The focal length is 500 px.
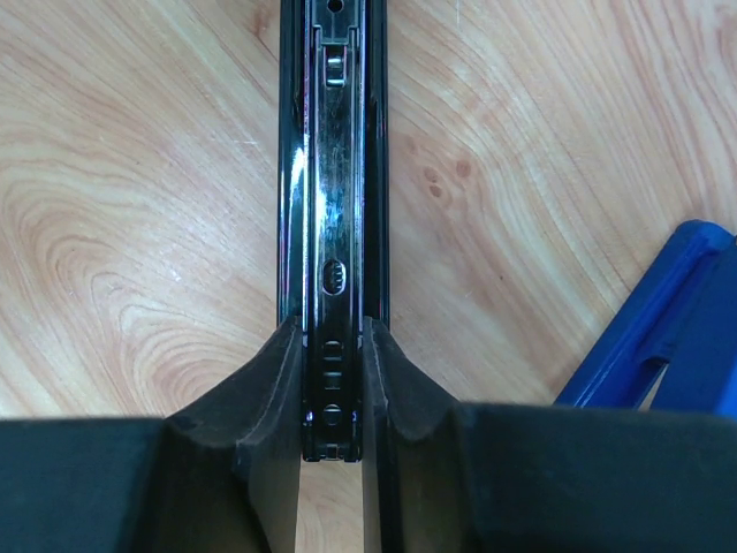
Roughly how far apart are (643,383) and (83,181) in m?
0.19

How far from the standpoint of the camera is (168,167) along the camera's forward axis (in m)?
0.15

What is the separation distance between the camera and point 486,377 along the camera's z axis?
16.8 cm

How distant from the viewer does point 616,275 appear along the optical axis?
17.0cm

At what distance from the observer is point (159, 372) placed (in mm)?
156

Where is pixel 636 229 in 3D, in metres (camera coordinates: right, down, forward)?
(0.088, -0.015, 0.169)

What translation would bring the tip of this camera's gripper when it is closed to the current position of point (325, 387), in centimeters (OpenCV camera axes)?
(0.6, 1.2, -1.9)

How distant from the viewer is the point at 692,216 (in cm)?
17.1

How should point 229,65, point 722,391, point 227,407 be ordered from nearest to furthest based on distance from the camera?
point 227,407 < point 722,391 < point 229,65

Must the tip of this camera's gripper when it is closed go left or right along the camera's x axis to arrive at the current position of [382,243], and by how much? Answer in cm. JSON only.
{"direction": "right", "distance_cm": 2.1}

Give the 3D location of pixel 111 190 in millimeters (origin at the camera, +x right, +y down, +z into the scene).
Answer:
(-82, -27, 150)

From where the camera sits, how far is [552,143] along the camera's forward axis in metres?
0.16

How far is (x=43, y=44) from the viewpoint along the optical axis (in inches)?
5.67

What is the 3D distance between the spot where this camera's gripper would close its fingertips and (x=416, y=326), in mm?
37

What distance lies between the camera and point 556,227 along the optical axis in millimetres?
166

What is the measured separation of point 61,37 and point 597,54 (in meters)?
0.17

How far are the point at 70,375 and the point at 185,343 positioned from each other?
3.9 cm

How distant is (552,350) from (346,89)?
0.11 m

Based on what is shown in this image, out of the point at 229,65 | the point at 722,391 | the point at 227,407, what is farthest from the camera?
the point at 229,65

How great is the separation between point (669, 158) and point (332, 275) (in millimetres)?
121

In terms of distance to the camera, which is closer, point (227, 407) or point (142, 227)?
point (227, 407)

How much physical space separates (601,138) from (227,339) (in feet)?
0.45

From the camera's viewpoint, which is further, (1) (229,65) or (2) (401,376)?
(1) (229,65)

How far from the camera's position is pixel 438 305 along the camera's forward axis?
0.16m

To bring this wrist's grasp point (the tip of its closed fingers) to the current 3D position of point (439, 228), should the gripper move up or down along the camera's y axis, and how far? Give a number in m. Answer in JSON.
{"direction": "up", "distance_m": 0.033}

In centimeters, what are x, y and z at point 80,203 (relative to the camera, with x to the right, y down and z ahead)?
(-9.2, -2.3, 14.9)
